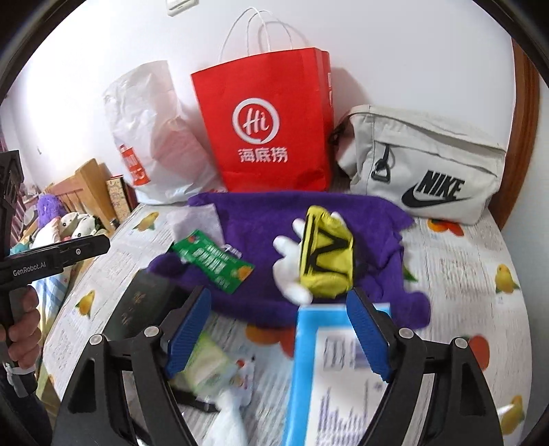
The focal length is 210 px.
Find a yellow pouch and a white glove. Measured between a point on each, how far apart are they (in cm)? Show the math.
Yellow pouch: at (326, 261), depth ≈ 24.7 cm
White glove: at (292, 264), depth ≈ 26.9 cm
Gap in the image plane ≈ 4.0 cm
Depth gap = 26.9 - 24.7 = 2.2 cm
Distance = √(gap in the image plane² + depth gap²) = √(4.0² + 2.2²) = 4.6 cm
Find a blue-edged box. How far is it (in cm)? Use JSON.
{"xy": [329, 371], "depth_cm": 14.1}
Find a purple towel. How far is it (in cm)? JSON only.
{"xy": [275, 226], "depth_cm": 35.2}
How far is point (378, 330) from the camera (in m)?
0.075
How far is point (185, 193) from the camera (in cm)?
42.1
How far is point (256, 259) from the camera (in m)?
0.307
